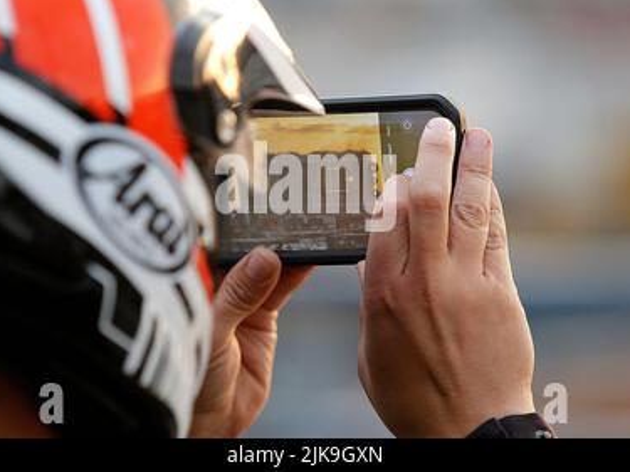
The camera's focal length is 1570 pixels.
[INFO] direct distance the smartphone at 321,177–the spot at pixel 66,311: 171 mm
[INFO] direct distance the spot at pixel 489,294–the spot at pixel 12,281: 229 mm
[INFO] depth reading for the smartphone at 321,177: 729 mm
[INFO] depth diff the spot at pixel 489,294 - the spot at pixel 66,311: 113 mm
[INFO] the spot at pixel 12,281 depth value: 592 mm
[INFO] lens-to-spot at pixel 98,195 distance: 600 mm
